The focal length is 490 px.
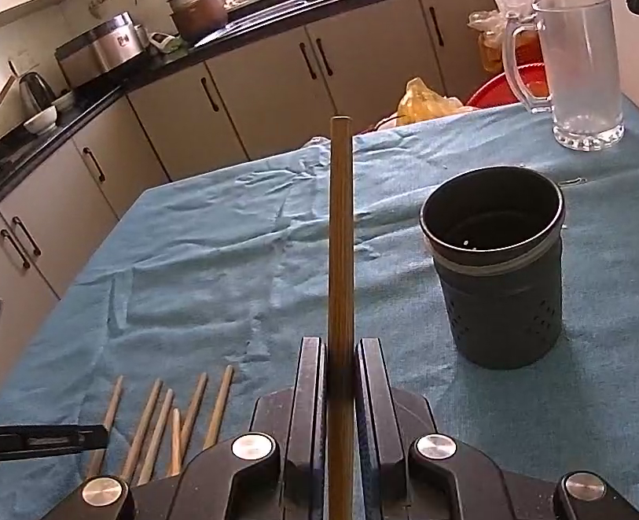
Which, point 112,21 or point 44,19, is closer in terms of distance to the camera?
point 112,21

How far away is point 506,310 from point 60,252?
132.6 centimetres

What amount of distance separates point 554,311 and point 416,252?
0.503 feet

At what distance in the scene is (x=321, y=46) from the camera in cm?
142.3

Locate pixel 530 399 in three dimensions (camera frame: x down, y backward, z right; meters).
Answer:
(0.084, -0.258, 0.124)

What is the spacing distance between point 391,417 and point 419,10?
1466 mm

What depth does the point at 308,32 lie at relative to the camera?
140.0 centimetres

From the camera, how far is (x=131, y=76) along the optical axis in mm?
1643

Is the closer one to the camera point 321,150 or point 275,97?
point 321,150

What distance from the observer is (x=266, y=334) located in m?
0.38

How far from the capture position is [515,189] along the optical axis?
27.1 cm

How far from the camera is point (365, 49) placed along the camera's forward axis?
4.620ft

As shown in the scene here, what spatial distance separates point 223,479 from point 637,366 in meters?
0.27

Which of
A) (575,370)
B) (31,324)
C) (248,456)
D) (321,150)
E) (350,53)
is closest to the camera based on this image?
(248,456)

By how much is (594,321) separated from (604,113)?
248 mm

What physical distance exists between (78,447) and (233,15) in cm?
203.1

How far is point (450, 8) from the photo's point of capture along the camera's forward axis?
1.27 m

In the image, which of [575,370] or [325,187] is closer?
[575,370]

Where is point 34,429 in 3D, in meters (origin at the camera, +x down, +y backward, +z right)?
(0.096, -0.223, -0.158)

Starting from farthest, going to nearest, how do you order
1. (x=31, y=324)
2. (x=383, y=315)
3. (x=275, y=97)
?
(x=275, y=97) > (x=31, y=324) > (x=383, y=315)

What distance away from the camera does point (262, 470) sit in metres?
0.08

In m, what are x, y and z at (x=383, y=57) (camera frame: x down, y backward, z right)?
(-0.634, -1.409, 0.201)

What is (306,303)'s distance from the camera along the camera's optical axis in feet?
1.29
